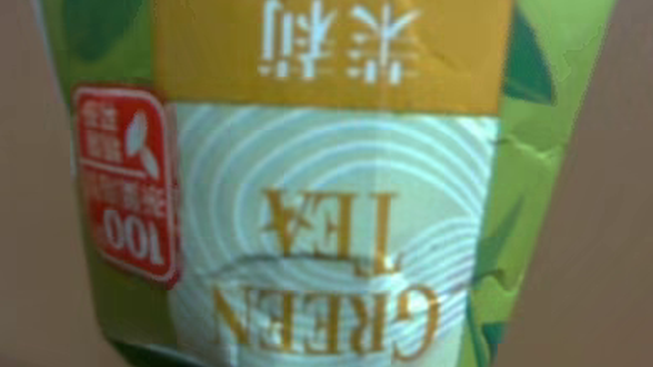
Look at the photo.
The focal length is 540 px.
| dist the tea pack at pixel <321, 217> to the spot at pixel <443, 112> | 1.6 cm |
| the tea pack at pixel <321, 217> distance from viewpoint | 5.4 cm |
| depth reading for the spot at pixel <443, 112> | 5.5 cm |
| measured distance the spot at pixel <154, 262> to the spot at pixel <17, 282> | 42.3 cm |
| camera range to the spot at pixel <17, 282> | 41.7 cm |
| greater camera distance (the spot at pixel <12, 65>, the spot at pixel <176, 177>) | the spot at pixel <12, 65> |
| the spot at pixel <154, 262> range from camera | 6.2 cm |
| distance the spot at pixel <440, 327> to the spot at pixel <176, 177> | 3.3 cm |
